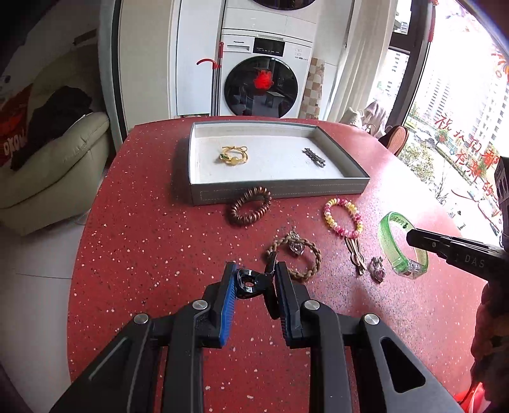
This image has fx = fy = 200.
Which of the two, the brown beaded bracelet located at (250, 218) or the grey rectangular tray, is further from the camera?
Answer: the grey rectangular tray
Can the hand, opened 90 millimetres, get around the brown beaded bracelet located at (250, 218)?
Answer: yes
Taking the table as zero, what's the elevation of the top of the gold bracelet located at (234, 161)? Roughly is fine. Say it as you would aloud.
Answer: sixteen millimetres
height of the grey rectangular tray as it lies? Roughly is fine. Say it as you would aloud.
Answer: thirty-eight millimetres
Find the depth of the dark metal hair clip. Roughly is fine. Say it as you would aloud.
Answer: three hundred fifty-two millimetres
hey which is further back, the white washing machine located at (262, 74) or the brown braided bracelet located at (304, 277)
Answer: the white washing machine
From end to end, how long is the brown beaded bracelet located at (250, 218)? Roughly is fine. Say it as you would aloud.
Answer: fifty-nine millimetres
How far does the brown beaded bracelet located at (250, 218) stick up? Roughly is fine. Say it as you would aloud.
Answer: twenty-nine millimetres
